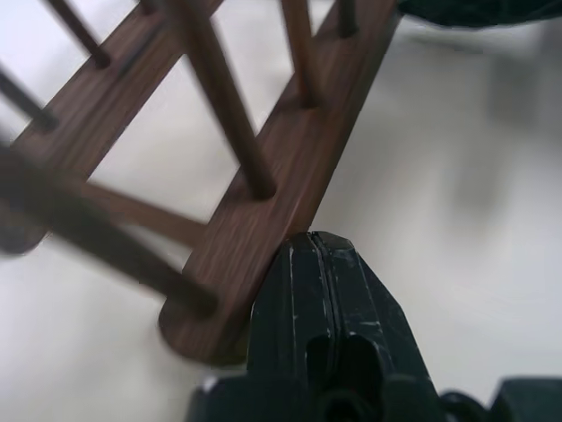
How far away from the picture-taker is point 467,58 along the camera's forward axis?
0.14 metres

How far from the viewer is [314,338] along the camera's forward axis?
0.06 m

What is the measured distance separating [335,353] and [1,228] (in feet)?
0.40

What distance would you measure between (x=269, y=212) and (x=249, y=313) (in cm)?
2.7

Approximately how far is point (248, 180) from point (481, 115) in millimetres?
91

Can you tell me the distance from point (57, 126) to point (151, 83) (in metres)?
0.05

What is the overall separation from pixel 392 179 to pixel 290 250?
0.179 feet

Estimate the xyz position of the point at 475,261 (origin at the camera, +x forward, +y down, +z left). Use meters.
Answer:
(0.103, 0.015, -0.057)

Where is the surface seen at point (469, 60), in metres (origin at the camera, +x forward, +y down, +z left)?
(0.138, -0.059, -0.074)

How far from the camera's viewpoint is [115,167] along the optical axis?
0.14 meters

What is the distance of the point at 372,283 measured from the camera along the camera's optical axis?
72 millimetres

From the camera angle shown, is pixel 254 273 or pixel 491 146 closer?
pixel 254 273

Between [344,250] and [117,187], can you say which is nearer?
[344,250]

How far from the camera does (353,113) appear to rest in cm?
12.3

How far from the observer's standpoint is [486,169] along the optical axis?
0.12 m

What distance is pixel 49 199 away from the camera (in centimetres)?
5.0

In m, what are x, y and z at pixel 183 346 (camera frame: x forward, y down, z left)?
(0.085, 0.033, 0.024)

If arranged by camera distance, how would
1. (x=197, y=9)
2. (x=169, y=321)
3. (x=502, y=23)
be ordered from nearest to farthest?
(x=197, y=9), (x=169, y=321), (x=502, y=23)

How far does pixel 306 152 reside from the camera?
4.08 inches

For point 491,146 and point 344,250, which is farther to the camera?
point 491,146

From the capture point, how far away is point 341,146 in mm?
125

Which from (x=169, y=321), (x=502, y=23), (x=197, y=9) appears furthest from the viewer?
(x=502, y=23)

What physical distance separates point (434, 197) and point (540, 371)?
55 millimetres
